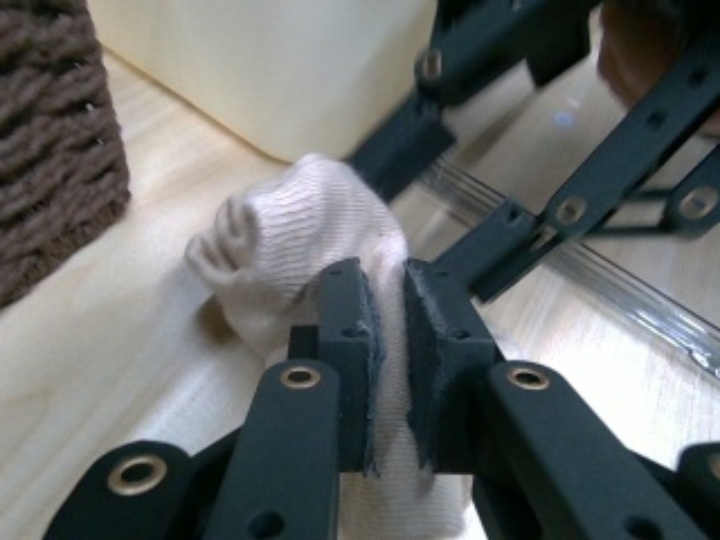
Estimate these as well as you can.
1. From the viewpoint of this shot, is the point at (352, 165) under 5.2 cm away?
no
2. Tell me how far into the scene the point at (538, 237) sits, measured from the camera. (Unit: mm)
114 mm.
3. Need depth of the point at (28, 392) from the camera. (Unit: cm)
Close to 11.3 cm.
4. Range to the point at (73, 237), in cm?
Approximately 13.0 cm.
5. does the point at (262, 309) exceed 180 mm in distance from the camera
no
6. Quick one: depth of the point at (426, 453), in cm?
About 7.9 cm.
